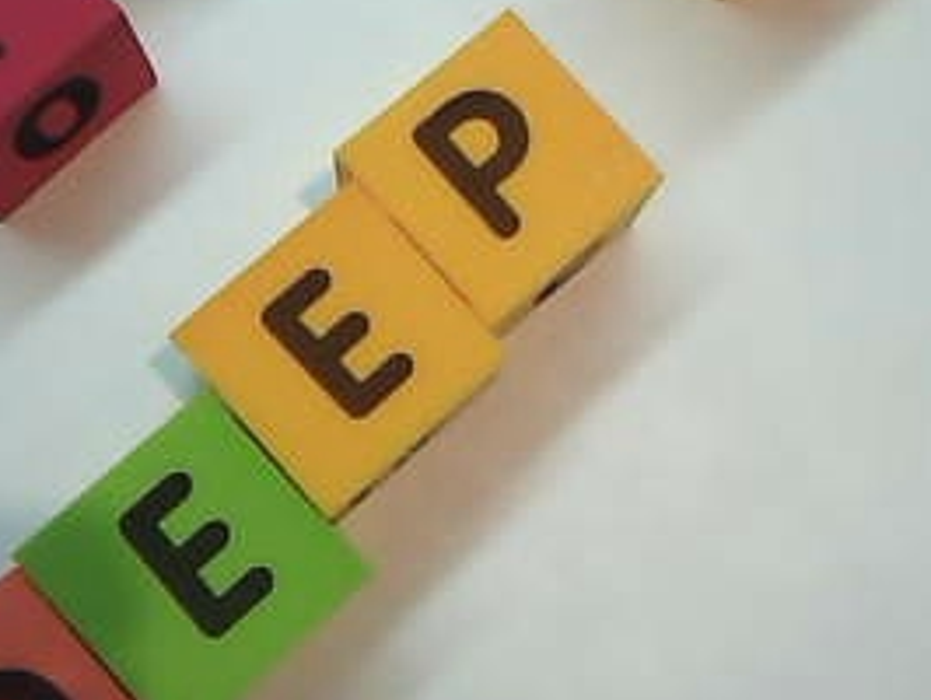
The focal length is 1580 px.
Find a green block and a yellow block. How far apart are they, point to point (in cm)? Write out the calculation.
Green block: at (187, 561), depth: about 31.3 cm
Yellow block: at (498, 166), depth: about 33.4 cm
Gap across the image: about 10.0 cm
Depth gap = 33.4 - 31.3 = 2.1 cm
Straight-line distance = sqrt(gap across the image^2 + depth gap^2) = sqrt(10.0^2 + 2.1^2) = 10.2 cm
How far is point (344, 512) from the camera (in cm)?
34.0
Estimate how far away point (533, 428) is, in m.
0.373
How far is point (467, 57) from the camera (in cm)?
33.9
